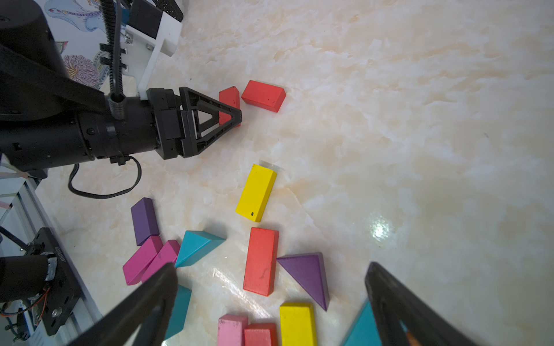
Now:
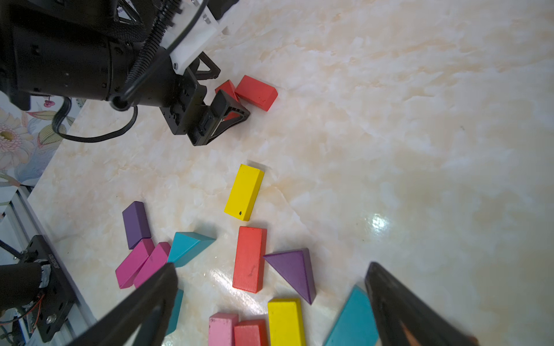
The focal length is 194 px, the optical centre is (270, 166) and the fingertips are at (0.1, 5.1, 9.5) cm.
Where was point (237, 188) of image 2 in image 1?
[249, 189]
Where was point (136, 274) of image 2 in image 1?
[144, 271]
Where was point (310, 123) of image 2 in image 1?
[325, 125]
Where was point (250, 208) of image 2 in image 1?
[262, 209]
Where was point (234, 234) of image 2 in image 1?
[245, 235]
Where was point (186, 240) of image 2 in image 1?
[196, 239]
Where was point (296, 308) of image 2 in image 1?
[309, 314]
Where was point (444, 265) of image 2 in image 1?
[466, 276]
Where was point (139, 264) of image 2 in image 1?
[147, 261]
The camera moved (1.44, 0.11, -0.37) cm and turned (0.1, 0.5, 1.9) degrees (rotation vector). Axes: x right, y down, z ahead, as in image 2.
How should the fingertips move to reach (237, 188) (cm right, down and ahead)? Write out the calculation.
Same point in image 1: (249, 189)
Lens distortion: small
Without the rotation = (249, 189) rotated by (-0.1, -0.5, -1.9) degrees = (248, 190)
Parallax in x = 248 - 237 = 11 px
Pixels from centre = 248 - 270 = -22 px
Depth = (focal length * move right - pixels from centre * move ahead) / parallax = (194 * 1.44 - (-22) * (-0.37)) / 11 = (279.36 - 8.14) / 11 = 271.22 / 11 = 24.7 cm
Right of the camera = (x - centre x) * depth / focal length = (237 - 270) * 24.7 / 194 = -4.2 cm
Down from the camera = (y - centre y) * depth / focal length = (188 - 166) * 24.7 / 194 = 2.8 cm
Offset = (right, down, depth) - fingertips = (-4.2, 2.8, 24.7) - (0.1, 5.1, 9.5) = (-4.3, -2.3, 15.2) cm
Between the fingers? no
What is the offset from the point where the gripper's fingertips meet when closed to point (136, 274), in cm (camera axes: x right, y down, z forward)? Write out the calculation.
Same point in image 1: (144, 271)
Lens distortion: small
Without the rotation = (144, 271) rotated by (-0.1, -0.5, -1.9) degrees = (145, 276)
Parallax in x = 145 - 136 = 9 px, too small to triangulate
Depth by eye ≈ 26.8 cm
Right of the camera ≈ -18.5 cm
Down from the camera ≈ 14.1 cm
Offset = (right, down, depth) - fingertips = (-18.5, 14.1, 26.8) - (0.1, 5.1, 9.5) = (-18.6, 9.0, 17.3) cm
Between the fingers? no
